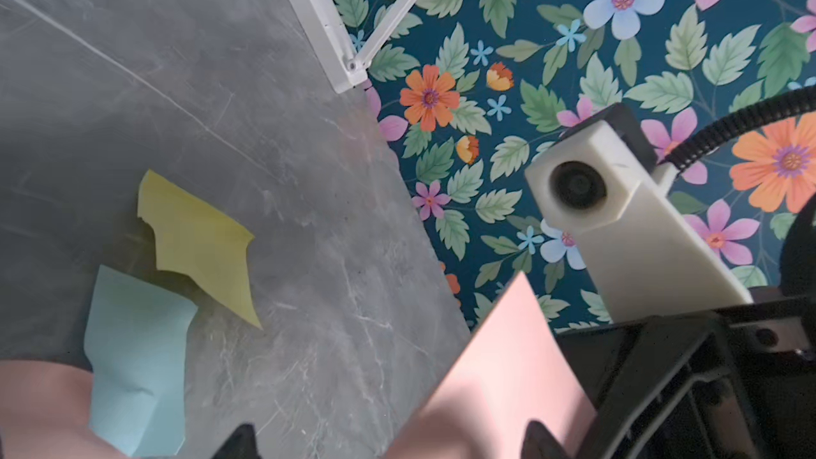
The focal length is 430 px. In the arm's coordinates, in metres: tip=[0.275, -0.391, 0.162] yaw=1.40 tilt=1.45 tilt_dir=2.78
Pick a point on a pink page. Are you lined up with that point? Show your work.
Pink page: at (475, 412)
Going straight down, the gripper lands at: (399, 442)
Gap right in the picture ≈ 0.006 m
Gap up in the picture ≈ 0.004 m
Picture right, in the arm's axes = (cos(yaw), sin(yaw)) = (cos(1.40), sin(1.40)) = (0.170, 0.985)
Picture up, in the arm's axes = (-sin(yaw), cos(yaw)) = (-0.985, 0.170)
Move = gap right * picture right + gap up * picture up = 0.006 * (0.170, 0.985) + 0.004 * (-0.985, 0.170) = (-0.003, 0.007) m
Goal = tip + move = (0.275, -0.391) + (-0.003, 0.007) = (0.272, -0.384) m
Distance to move = sqrt((-0.003)^2 + 0.007^2) = 0.008 m
Lined up (within 0.02 m)? 0.008 < 0.02, so yes
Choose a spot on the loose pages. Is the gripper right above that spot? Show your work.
Loose pages: at (138, 364)
Going straight down, the gripper lands at: (399, 442)
Gap right in the picture ≈ 0.006 m (measured parallel to the ground, though from here the point appears left of the landing spot)
Gap up in the picture ≈ 0.065 m
Picture right, in the arm's axes = (cos(yaw), sin(yaw)) = (cos(1.40), sin(1.40)) = (0.170, 0.985)
Picture up, in the arm's axes = (-sin(yaw), cos(yaw)) = (-0.985, 0.170)
Move = gap right * picture right + gap up * picture up = 0.006 * (0.170, 0.985) + 0.065 * (-0.985, 0.170) = (-0.063, 0.017) m
Goal = tip + move = (0.275, -0.391) + (-0.063, 0.017) = (0.212, -0.374) m
Distance to move = sqrt((-0.063)^2 + 0.017^2) = 0.065 m
Lined up (within 0.02 m)? 0.065 >= 0.02, so no
